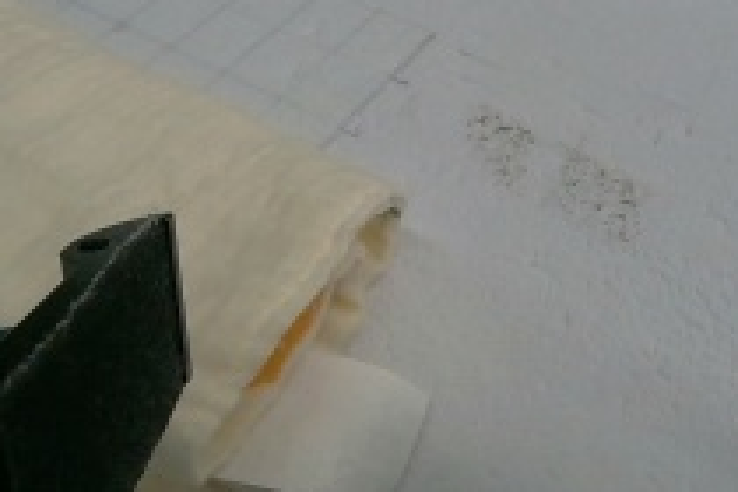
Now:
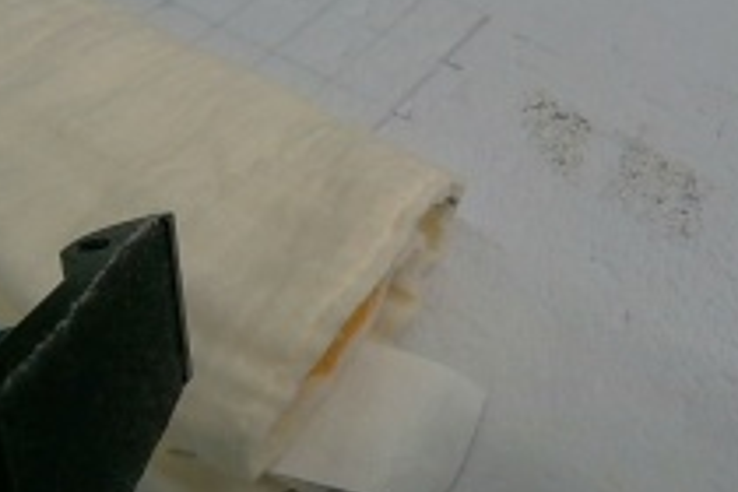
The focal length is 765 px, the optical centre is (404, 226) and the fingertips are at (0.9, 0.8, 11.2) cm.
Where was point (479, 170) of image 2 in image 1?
[425, 182]
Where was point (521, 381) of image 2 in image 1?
[466, 384]
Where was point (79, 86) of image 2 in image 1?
[32, 110]
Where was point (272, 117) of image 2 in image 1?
[220, 136]
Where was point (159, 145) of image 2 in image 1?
[110, 167]
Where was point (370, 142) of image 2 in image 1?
[315, 157]
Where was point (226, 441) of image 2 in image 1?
[171, 448]
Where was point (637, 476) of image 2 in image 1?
[576, 470]
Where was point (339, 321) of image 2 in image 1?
[280, 331]
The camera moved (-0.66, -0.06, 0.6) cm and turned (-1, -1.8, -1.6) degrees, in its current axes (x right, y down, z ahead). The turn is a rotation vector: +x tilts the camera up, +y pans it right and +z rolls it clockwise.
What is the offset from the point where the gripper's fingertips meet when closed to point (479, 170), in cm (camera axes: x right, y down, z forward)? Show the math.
Same point in image 1: (425, 182)
Lens distortion: small
Corrected for the turn = (425, 182) rotated by (1, 1.8, 1.6) degrees = (451, 169)
Disparity in x = 451 - 479 = -28 px
Pixels from centre = 451 - 404 = 47 px
Depth = (focal length × move right - pixels from centre × move ahead) / disparity = (765 × (-0.66) - 47 × 0.6) / (-28) = (-504.9 - 28.2) / (-28) = -533.1 / (-28) = 19.0 cm
Right of the camera = (x - centre x) × depth / focal length = (479 - 404) × 19.0 / 765 = 1.9 cm
Down from the camera = (y - centre y) × depth / focal length = (170 - 226) × 19.0 / 765 = -1.4 cm
Offset = (right, down, depth) - fingertips = (1.9, -1.4, 19.0) - (0.9, 0.8, 11.2) = (1.0, -2.2, 7.8) cm
Would the fingertips close on that exact spot? no
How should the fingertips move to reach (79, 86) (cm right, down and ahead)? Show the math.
Same point in image 1: (32, 110)
Lens distortion: small, but there's too little parallax to triangulate reliably
Estimated depth ≈ 16.8 cm
Right of the camera = (x - centre x) × depth / focal length = (79 - 404) × 16.8 / 765 = -7.1 cm
Down from the camera = (y - centre y) × depth / focal length = (86 - 226) × 16.8 / 765 = -3.1 cm
Offset = (right, down, depth) - fingertips = (-7.1, -3.1, 16.8) - (0.9, 0.8, 11.2) = (-8.0, -3.9, 5.6) cm
Would the fingertips close on that exact spot? no
